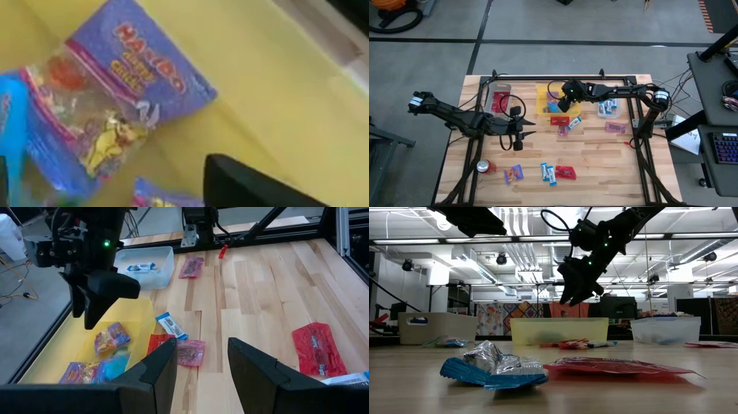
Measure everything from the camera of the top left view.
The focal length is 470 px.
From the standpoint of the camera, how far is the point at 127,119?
21.4 centimetres

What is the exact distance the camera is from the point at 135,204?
20.2cm

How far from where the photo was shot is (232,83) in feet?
0.78

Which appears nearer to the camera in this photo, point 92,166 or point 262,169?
point 92,166

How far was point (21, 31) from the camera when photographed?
0.778 feet

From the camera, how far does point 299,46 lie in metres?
0.20

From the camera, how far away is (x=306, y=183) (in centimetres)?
23.4

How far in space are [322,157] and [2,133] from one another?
14.3 centimetres

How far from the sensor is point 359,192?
0.723 feet

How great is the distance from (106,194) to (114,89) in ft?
0.16

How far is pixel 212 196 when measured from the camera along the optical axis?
0.11 metres

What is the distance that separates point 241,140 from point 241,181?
0.457 ft

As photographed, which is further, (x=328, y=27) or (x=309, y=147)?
(x=328, y=27)

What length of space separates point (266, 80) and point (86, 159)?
9.0 cm

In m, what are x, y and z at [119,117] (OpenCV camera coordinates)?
(-0.030, 0.006, 0.213)

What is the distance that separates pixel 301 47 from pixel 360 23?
0.279 ft

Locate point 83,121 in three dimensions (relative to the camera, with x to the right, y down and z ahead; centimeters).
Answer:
(-4.6, 0.8, 20.9)

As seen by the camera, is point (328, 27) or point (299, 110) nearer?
point (299, 110)

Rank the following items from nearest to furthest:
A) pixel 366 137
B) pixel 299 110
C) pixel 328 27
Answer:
pixel 366 137 < pixel 299 110 < pixel 328 27

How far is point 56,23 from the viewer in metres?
0.24

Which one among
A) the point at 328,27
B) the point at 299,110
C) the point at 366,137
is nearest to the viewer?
the point at 366,137

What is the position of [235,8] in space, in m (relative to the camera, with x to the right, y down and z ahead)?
(0.021, -0.042, 0.214)
